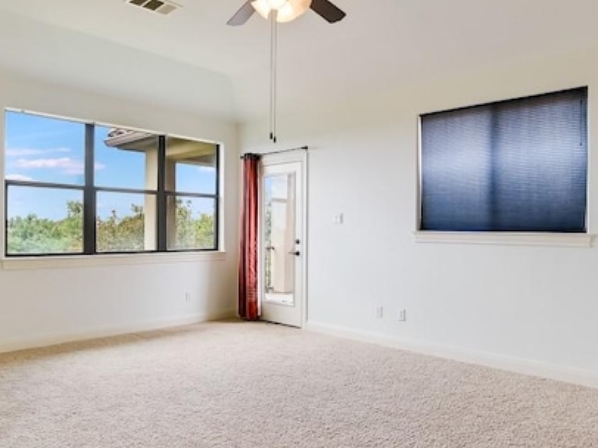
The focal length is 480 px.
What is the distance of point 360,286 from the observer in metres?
5.46

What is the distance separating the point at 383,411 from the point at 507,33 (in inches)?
126

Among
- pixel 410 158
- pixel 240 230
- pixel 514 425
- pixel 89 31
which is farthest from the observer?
pixel 240 230

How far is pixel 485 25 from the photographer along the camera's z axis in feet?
13.3

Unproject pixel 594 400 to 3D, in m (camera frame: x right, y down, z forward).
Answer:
(2.18, 1.31, 3.68)

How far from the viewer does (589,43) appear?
13.2ft

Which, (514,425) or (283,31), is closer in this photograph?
(514,425)

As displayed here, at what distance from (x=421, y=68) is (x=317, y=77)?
113 cm

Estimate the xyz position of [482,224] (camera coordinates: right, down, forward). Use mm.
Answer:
(1751, 9, 4710)

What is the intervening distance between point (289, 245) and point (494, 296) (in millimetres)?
2643

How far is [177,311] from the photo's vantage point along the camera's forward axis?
6.04m

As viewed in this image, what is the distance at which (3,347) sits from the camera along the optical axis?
454cm

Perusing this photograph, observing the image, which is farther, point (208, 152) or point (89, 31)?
point (208, 152)

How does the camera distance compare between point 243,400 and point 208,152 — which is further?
point 208,152

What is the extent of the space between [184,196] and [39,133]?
1.91m

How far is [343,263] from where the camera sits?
5.60 m

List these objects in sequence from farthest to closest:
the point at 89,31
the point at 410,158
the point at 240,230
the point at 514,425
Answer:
the point at 240,230 > the point at 410,158 > the point at 89,31 > the point at 514,425

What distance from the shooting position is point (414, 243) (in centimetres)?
504

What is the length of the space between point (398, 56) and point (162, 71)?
252cm

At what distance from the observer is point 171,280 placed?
19.6 feet

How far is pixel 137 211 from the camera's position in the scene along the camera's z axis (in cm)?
577

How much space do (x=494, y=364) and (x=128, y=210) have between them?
428cm

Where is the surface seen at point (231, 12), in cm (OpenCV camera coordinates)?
(-57, -178, 403)
